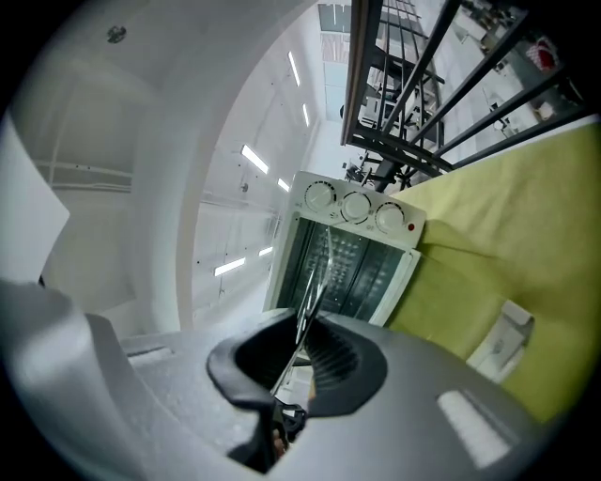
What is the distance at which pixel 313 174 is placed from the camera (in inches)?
8.92

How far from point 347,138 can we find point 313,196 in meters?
0.885

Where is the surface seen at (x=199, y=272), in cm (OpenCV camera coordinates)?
(-245.0, 72.0, 290.4)

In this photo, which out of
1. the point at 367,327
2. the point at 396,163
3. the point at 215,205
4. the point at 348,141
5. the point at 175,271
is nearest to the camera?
the point at 367,327

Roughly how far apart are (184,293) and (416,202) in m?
1.975

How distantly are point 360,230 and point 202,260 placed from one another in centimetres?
369.7

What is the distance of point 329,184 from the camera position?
0.739ft

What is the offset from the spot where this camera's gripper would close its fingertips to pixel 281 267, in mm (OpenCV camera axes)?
(-35, -5, 168)

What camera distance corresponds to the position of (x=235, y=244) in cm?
403.9

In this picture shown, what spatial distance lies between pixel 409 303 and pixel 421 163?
1.117 meters

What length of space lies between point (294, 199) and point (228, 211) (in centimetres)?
374.7

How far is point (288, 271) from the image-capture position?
0.952ft

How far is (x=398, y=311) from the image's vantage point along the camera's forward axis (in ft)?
0.797

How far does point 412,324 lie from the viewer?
0.632ft

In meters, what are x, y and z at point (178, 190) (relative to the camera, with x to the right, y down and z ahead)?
(-1.093, -0.464, 0.976)

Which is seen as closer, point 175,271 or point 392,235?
point 392,235

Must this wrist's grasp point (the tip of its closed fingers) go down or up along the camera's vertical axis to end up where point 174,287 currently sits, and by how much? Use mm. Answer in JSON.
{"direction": "down", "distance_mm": 408}

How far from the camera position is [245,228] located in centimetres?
432.0

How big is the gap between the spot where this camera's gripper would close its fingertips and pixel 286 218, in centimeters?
17.5

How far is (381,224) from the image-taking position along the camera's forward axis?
22.1 cm

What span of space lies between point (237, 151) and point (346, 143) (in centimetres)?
303.5

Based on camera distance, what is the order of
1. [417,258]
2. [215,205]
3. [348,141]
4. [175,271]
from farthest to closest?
[215,205]
[175,271]
[348,141]
[417,258]

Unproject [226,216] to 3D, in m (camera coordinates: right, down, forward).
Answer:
(-1.953, -0.673, 3.370)

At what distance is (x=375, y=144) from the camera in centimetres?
82.4

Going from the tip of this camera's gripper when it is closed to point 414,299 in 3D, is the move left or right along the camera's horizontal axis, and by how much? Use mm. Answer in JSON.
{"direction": "right", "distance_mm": 215}

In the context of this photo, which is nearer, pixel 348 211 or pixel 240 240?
pixel 348 211

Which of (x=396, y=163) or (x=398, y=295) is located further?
(x=396, y=163)
